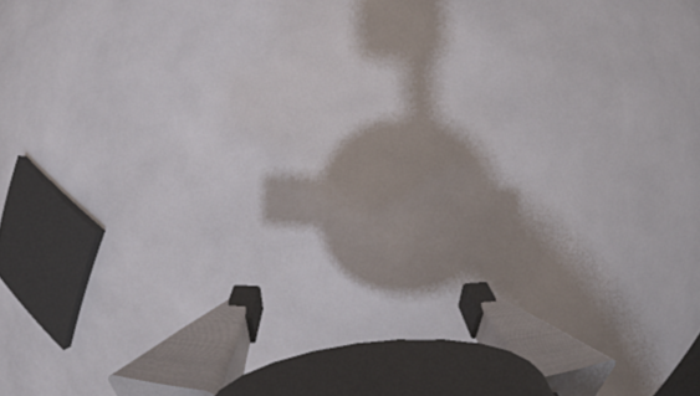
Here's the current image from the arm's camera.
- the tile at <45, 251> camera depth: 196 mm
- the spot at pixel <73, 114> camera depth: 200 mm
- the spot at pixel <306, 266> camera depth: 188 mm
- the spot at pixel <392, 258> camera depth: 185 mm
